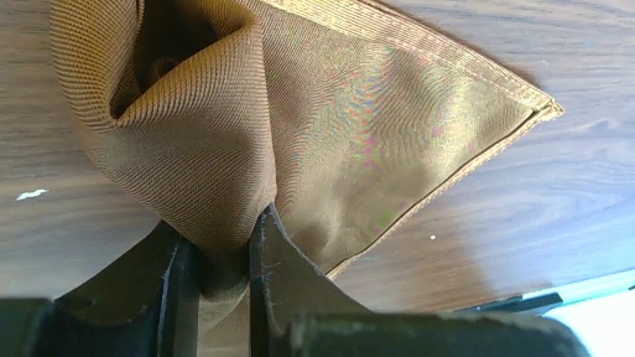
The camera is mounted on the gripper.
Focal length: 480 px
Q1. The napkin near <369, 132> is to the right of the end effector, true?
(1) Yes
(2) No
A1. (1)

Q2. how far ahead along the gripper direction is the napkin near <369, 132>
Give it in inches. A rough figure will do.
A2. 1 inch.

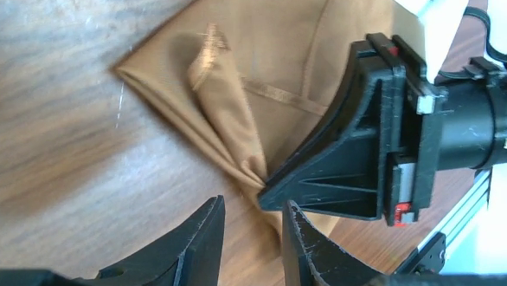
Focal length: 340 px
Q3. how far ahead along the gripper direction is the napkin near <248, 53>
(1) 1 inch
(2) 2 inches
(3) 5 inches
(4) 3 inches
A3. (3)

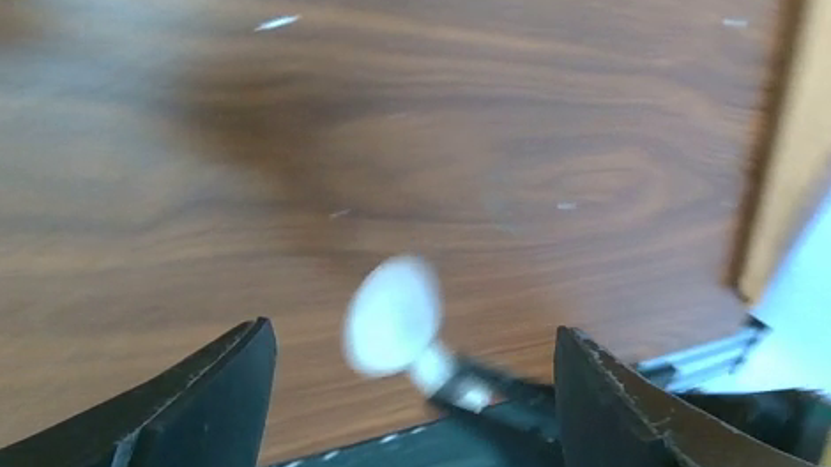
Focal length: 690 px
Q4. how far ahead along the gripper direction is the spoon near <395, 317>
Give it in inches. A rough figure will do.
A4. 1 inch.

